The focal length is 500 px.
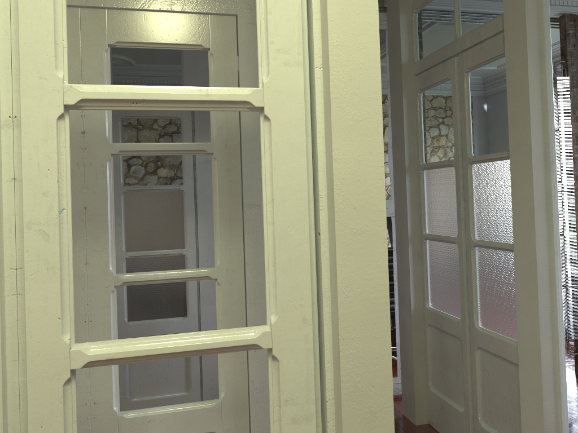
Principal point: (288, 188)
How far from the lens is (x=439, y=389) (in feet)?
9.80

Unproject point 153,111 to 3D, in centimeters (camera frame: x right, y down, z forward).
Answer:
(-86, -49, 316)

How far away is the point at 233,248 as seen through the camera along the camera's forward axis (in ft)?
5.72

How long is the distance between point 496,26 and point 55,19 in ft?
6.93

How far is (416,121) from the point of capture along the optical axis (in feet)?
10.3

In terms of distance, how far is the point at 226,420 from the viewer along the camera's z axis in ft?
5.64

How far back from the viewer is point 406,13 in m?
3.15

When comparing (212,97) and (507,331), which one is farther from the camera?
(507,331)

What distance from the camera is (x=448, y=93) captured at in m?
2.80

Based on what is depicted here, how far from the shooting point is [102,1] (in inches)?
65.0

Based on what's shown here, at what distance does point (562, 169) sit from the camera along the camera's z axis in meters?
3.79

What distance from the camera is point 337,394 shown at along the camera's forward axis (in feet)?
2.97

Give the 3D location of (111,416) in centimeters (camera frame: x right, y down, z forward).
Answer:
(-58, 75, 163)

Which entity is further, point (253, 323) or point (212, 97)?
point (253, 323)

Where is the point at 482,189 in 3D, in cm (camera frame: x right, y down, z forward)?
(98, 0, 253)

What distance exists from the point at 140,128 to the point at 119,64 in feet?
1.38

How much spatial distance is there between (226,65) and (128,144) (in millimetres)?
432

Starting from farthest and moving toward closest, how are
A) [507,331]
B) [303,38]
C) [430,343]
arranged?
[430,343] → [507,331] → [303,38]

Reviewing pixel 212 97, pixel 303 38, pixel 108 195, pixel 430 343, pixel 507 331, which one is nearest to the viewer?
pixel 212 97

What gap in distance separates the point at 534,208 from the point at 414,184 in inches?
44.0

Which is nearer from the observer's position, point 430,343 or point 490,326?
point 490,326

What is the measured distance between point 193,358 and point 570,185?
302 cm

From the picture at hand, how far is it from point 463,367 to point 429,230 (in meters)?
0.79
